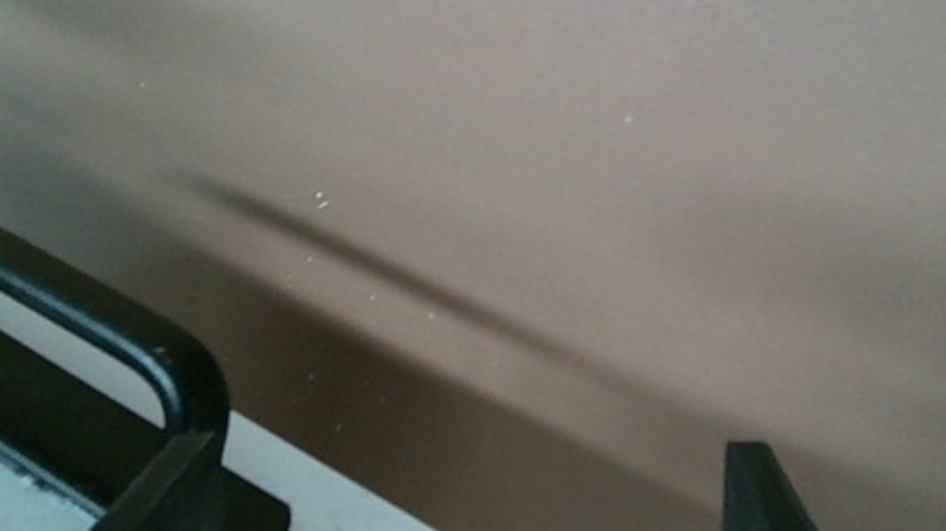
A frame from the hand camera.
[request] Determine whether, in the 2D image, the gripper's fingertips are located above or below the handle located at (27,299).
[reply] Below.
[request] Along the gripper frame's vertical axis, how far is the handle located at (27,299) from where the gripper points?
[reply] Up 1.0 in.
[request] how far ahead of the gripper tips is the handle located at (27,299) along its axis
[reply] 0.8 in.
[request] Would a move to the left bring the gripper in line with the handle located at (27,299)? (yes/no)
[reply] Yes.
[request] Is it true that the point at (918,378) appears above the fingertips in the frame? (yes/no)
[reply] Yes.
